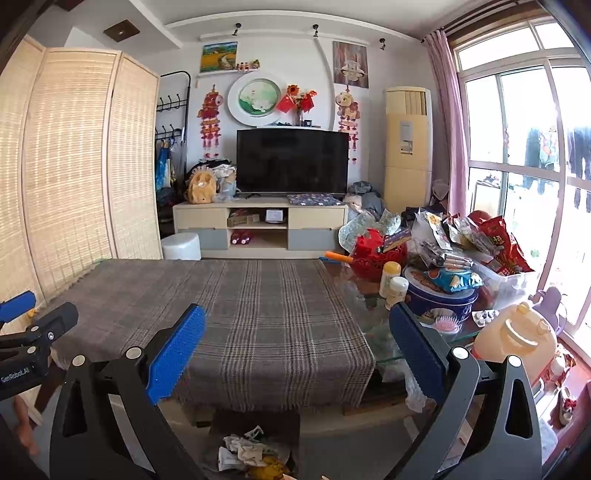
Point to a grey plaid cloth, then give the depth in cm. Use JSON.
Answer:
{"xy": [266, 318], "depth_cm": 51.9}

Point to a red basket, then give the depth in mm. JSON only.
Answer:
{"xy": [373, 258], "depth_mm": 642}

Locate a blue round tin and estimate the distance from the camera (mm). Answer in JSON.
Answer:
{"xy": [439, 299], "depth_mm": 470}

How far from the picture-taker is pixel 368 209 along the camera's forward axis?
77.62 inches

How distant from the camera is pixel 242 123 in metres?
2.03

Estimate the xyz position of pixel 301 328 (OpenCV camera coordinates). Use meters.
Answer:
(0.013, 0.190, 0.485)

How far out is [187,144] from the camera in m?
2.04

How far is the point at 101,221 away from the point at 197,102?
1.77 m

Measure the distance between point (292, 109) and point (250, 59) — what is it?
30.96 inches

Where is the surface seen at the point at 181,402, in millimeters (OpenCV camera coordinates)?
(-261, 365, 375)

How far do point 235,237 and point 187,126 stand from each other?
52.01 inches

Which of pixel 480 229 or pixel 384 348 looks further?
pixel 480 229

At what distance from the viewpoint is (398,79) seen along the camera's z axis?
1910mm

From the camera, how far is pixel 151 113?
107.1 cm

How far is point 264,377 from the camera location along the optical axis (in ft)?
1.17

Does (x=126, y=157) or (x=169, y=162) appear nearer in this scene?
(x=126, y=157)

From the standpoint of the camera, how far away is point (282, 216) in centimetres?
184.0

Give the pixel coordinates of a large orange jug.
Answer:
(517, 343)

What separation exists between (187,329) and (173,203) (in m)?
2.20

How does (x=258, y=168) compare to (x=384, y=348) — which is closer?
(x=384, y=348)

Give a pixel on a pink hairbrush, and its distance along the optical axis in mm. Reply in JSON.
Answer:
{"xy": [447, 327], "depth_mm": 427}

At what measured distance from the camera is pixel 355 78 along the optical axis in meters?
1.93
